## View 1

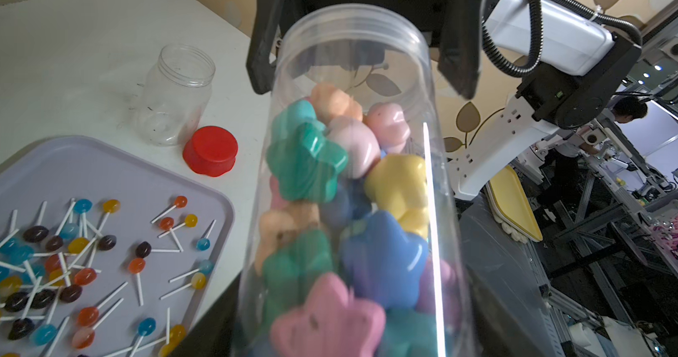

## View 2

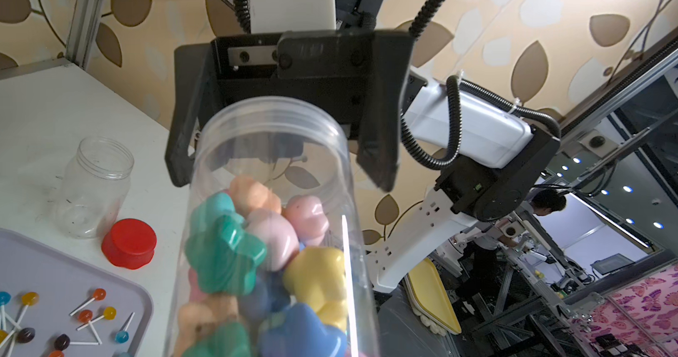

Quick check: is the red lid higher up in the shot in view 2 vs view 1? No.
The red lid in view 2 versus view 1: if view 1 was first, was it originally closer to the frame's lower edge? No.
